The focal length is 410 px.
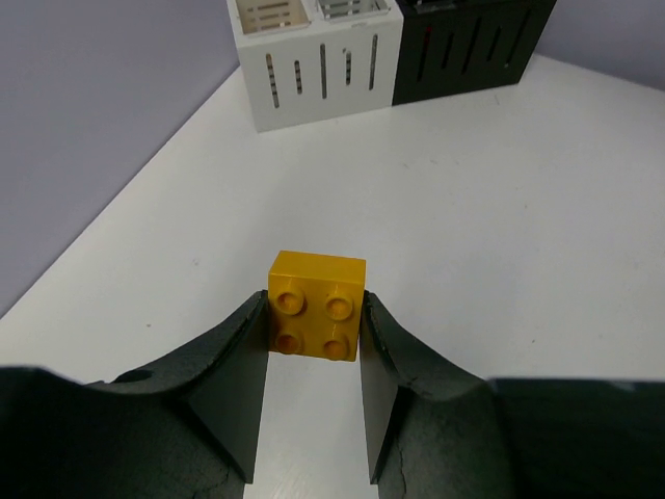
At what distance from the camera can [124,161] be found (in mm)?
494

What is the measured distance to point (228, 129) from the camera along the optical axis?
548 mm

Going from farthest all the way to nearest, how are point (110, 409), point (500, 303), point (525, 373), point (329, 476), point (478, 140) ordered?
point (478, 140), point (500, 303), point (525, 373), point (329, 476), point (110, 409)

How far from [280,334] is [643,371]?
0.42 metres

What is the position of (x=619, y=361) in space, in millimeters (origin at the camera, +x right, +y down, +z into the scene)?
(282, 107, 393)

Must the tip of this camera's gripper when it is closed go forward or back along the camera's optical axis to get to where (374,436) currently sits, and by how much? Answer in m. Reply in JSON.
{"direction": "back", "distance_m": 0.054}

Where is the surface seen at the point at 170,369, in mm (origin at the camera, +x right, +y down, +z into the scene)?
(-31, 23, 79)

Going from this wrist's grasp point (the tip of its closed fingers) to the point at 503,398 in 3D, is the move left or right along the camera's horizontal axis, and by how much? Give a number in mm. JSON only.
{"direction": "right", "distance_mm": 21}

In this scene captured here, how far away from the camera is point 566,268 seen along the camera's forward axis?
44.1 centimetres

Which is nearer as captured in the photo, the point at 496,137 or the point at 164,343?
the point at 164,343

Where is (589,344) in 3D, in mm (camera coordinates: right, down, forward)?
(258, 92, 401)

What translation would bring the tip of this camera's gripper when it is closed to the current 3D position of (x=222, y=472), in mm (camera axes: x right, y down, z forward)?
(-16, 27, -67)

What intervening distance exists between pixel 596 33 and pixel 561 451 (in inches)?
29.42

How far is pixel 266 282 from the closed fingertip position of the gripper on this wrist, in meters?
0.30

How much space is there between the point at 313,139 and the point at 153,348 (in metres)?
0.32

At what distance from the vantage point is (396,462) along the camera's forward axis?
66 mm

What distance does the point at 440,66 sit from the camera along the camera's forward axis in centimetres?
51.7

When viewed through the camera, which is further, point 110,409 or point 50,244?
point 50,244

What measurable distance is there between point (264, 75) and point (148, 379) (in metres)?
0.46

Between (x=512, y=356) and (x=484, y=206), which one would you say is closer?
(x=512, y=356)

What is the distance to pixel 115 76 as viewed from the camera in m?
0.44

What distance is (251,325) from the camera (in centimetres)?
11.1

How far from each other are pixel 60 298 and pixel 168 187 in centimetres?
17.3

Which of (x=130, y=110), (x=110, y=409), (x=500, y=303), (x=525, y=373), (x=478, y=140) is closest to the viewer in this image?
(x=110, y=409)

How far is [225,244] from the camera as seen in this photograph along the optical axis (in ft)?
1.52

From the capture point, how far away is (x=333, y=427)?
371 millimetres

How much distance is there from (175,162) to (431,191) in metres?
0.33
